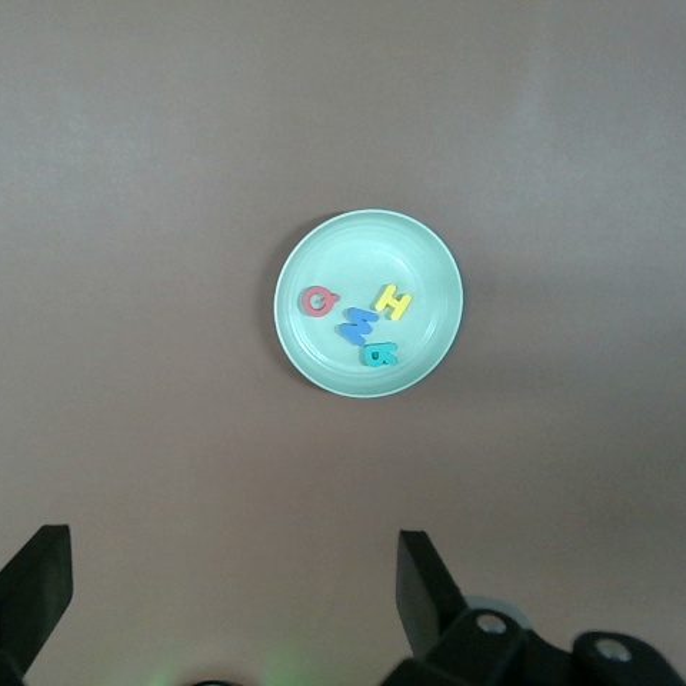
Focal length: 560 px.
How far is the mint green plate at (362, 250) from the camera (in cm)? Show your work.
True size ≈ 19.8 cm
Opposite edges: (368, 209), (368, 396)
Apparent size = 396 − 209 = 187 px
Distance = focal length × true size ÷ apparent size = 560 × 19.8 ÷ 187 = 59.3 cm
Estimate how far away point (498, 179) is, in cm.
58.1
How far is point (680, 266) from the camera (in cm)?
61.1
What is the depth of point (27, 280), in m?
0.583
